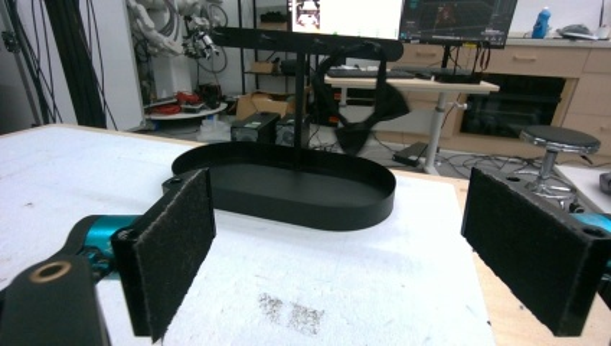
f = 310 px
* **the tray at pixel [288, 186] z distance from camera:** 0.4 m
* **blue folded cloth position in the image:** not found
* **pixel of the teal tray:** teal tray not visible
